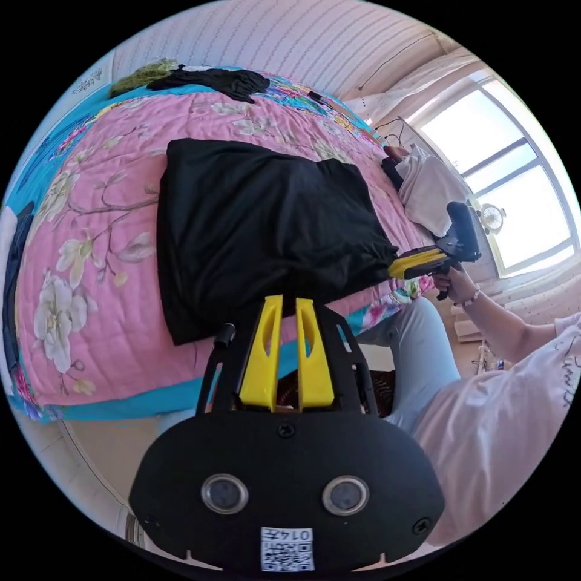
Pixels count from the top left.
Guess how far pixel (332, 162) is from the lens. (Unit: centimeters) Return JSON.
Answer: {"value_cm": 40.5}
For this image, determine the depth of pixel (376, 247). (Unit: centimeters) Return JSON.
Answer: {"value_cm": 38.4}
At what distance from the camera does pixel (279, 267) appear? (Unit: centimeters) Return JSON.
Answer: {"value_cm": 25.9}
